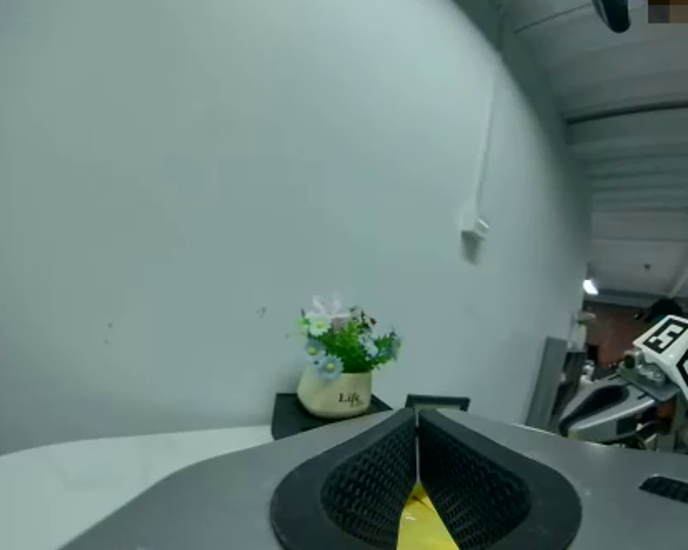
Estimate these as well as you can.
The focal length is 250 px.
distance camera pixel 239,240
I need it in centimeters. 43 centimeters from the camera.
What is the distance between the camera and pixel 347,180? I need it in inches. About 20 inches from the camera.
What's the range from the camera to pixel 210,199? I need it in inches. Maybe 16 inches.
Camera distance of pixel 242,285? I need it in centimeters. It's 44 centimeters away.
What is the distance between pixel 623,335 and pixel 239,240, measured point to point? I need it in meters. About 5.75 meters.
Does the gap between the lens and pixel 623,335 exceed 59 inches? yes
